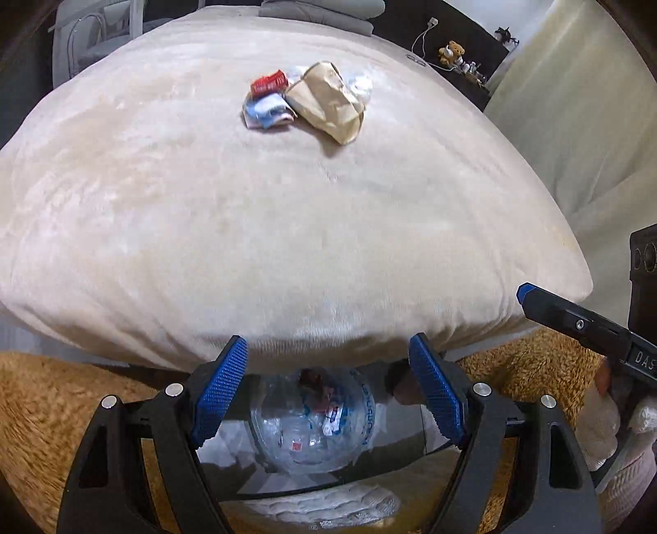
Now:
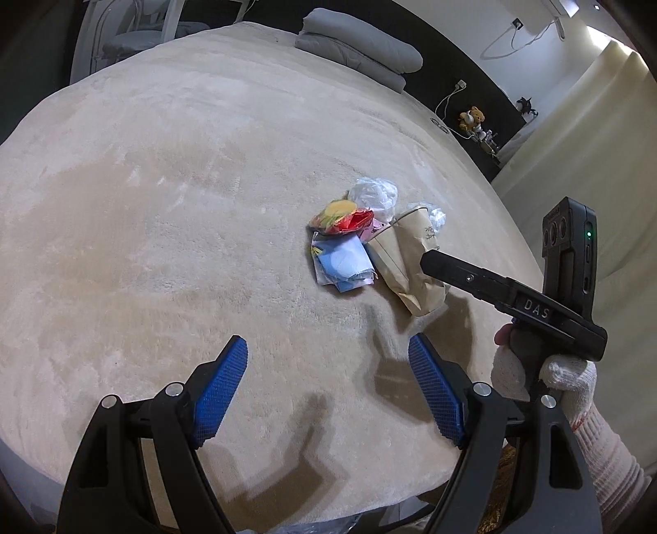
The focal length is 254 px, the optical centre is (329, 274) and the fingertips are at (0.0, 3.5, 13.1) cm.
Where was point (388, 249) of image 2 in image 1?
[302, 94]
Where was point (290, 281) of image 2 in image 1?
[226, 129]
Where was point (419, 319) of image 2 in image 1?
[350, 149]
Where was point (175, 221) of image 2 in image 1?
[147, 116]
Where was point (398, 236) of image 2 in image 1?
[308, 83]
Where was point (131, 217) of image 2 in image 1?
[117, 122]
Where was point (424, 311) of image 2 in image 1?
[339, 127]
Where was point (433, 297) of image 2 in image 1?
[343, 115]
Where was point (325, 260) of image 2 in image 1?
[250, 110]
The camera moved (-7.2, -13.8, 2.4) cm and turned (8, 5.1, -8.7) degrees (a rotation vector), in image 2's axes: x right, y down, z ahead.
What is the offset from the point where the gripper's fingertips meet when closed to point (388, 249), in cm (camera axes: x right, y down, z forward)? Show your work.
Match in image 1: (302, 94)
Lens distortion: too large to triangulate
Estimated depth: about 21.6 cm
Right of the camera = (x - centre x) * depth / focal length = (388 - 329) * 21.6 / 254 = 5.0 cm
Down from the camera = (y - centre y) * depth / focal length = (249 - 274) * 21.6 / 254 = -2.1 cm
Offset = (right, down, depth) - fingertips = (5.0, -2.1, 21.6) - (0.0, 3.5, 13.1) = (5.0, -5.6, 8.5) cm
Between the fingers? no
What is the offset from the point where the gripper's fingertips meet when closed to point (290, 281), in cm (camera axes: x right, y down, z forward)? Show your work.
Match in image 1: (226, 129)
Lens distortion: too large to triangulate
Estimated depth: about 19.8 cm
Right of the camera = (x - centre x) * depth / focal length = (290 - 329) * 19.8 / 254 = -3.0 cm
Down from the camera = (y - centre y) * depth / focal length = (281 - 274) * 19.8 / 254 = 0.5 cm
Offset = (right, down, depth) - fingertips = (-3.0, 0.5, 19.8) - (0.0, 3.5, 13.1) = (-3.0, -3.0, 6.7) cm
Between the fingers? no
